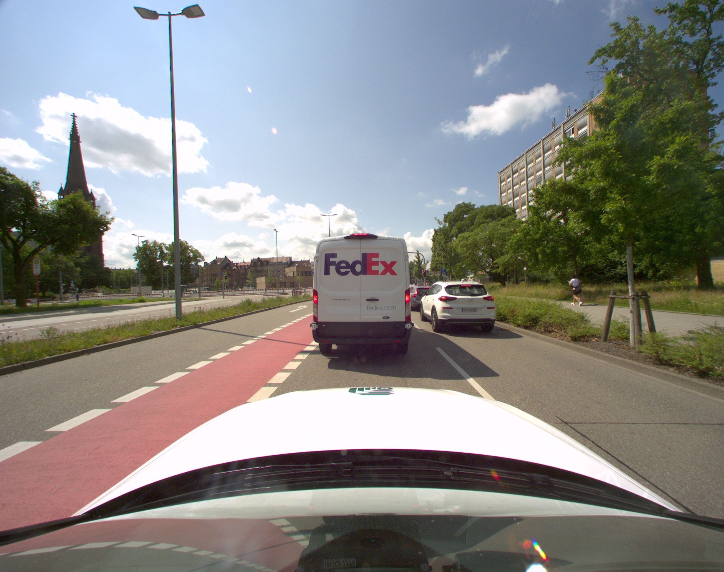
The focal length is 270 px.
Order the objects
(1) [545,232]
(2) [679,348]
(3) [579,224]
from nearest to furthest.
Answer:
(2) [679,348] < (3) [579,224] < (1) [545,232]

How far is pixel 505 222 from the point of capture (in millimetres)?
30846

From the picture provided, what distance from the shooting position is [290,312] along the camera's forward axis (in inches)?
596

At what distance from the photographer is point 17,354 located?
217 inches

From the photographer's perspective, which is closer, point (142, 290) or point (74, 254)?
point (74, 254)

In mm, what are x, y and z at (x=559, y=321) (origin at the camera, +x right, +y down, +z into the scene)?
(5384, 1023, 7587)

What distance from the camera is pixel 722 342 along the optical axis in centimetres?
397

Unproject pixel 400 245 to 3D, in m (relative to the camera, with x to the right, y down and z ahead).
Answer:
(0.68, -0.77, 5.43)

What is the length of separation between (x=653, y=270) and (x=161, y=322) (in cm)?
3384

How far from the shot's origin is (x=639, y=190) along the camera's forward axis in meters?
5.31

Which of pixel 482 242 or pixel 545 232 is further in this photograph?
pixel 482 242

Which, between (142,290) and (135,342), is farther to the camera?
(142,290)

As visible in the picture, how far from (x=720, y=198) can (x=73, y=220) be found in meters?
41.4

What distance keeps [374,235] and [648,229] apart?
16826 millimetres

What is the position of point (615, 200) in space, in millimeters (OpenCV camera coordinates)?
(5381, -1803, 5862)

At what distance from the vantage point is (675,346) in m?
4.45

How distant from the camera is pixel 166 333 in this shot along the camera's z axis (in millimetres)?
8581

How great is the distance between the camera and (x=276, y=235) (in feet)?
174

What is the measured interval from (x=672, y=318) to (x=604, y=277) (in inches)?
822

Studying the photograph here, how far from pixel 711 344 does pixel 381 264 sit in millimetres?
5052

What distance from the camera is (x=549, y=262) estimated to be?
15929mm

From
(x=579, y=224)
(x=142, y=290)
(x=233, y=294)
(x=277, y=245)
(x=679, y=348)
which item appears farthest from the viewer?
(x=142, y=290)

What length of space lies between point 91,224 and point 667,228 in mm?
40092
